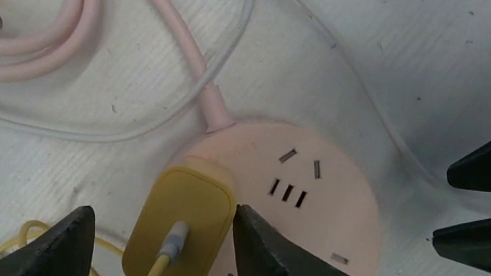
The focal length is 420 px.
If this photo were mirrored by mistake, on which side of the yellow plug would the round pink socket appear, left or right?
Answer:
Left
From the camera's view, to catch the round pink socket before it topples sideways into the yellow plug, put the support on its left or right side?
Answer:
Left
